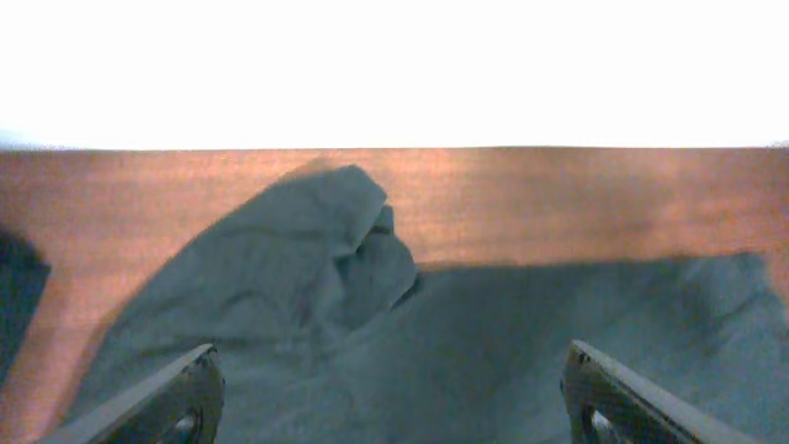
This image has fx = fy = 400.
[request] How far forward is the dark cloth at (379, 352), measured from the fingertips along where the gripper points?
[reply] about 181 millimeters
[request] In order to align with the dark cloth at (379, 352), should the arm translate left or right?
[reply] left
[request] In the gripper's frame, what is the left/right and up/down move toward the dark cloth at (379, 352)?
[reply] left 14 millimeters; down 171 millimeters
